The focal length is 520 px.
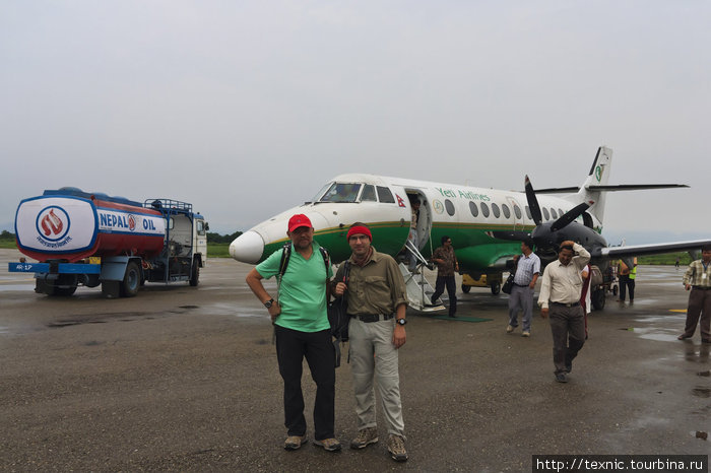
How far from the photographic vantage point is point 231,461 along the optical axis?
421 cm

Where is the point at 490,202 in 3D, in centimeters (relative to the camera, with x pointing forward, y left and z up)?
(1673, -435, 110)

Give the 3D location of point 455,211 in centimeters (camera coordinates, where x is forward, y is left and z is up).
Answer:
(1492, -288, 72)

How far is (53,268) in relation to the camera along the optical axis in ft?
51.5

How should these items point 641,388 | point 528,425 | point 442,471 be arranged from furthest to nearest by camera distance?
point 641,388, point 528,425, point 442,471

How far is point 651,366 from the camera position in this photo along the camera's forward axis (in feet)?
25.0

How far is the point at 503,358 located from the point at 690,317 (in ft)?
14.8

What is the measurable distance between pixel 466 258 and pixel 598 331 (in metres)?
5.03

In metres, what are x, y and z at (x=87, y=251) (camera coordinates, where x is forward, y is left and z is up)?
(15.84, 8.19, -0.45)

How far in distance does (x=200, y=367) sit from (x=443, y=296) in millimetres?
12451

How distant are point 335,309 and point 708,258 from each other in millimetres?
8517

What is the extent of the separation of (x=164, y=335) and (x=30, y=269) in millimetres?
8436

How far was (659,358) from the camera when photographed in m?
8.19

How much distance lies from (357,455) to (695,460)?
279 cm

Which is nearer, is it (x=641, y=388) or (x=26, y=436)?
(x=26, y=436)

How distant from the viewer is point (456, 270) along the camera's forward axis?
13.4 m

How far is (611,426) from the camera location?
5.04 m

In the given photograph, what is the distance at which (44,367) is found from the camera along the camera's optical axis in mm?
7297

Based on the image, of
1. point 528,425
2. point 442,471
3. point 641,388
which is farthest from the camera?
point 641,388

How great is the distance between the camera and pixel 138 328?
10.9 metres

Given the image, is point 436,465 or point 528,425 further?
point 528,425

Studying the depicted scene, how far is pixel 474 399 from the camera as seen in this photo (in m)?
5.93

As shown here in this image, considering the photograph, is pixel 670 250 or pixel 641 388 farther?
pixel 670 250
